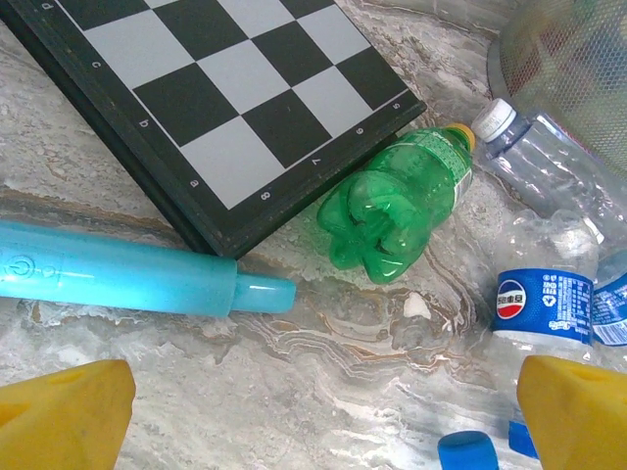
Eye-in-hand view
Would moving the gripper ahead by 90 mm carry its fingertips past the checkered board @ (226, 89)? True or false? False
Is the checkered board @ (226, 89) on the right-hand or left-hand side of the green bottle in this picture? Left
What's the vertical direction in the image for the gripper to retreat from the checkered board @ (226, 89)? Down
